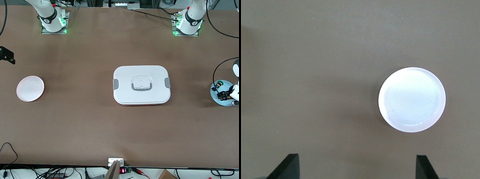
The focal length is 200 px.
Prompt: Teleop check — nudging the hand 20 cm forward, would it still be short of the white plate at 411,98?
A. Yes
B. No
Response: A. Yes

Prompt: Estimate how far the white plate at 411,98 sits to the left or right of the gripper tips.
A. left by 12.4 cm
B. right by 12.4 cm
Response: B. right by 12.4 cm

